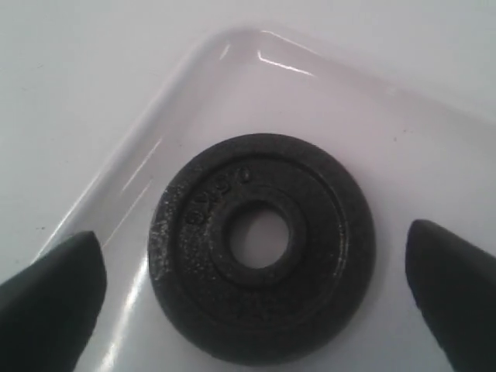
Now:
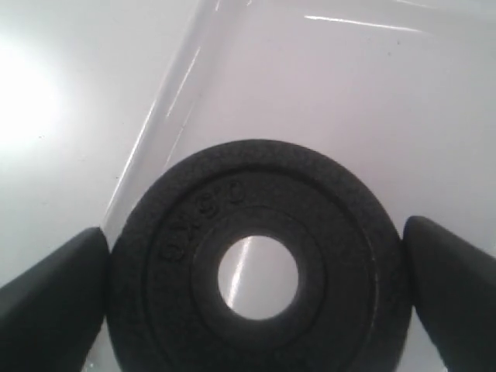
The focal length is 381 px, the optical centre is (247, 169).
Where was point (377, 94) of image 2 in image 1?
[386, 163]
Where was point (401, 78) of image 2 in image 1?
[410, 151]
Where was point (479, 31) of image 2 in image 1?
[484, 120]
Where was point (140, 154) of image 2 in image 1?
[92, 185]
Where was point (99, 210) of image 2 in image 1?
[17, 251]
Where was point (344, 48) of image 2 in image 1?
[352, 110]
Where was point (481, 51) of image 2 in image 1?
[487, 139]
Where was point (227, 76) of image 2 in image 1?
[218, 113]
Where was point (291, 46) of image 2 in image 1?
[294, 96]
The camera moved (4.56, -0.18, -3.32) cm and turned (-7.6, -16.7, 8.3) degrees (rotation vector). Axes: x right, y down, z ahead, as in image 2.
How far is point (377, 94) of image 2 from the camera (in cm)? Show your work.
Match in image 1: (386, 163)
Lens distortion: small
With the camera's turn undone = (386, 163) rotated by (7.6, 16.7, -8.3) degrees = (528, 73)
Parallax in x = 528 - 377 = 151 px
Pixels from centre = 528 - 247 = 281 px
Depth = (focal length * move right - pixels from centre * move ahead) / parallax = (381 * 4.56 - 281 * (-3.32)) / 151 = (1737.36 - (-932.92)) / 151 = 2670.28 / 151 = 17.7 cm
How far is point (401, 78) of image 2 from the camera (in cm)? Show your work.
Match in image 1: (410, 151)
Lens distortion: small
With the camera's turn undone = (410, 151) rotated by (7.6, 16.7, -8.3) degrees = (561, 53)
Parallax in x = 561 - 401 = 160 px
Pixels from centre = 561 - 247 = 314 px
Depth = (focal length * move right - pixels from centre * move ahead) / parallax = (381 * 4.56 - 314 * (-3.32)) / 160 = (1737.36 - (-1042.48)) / 160 = 2779.84 / 160 = 17.4 cm
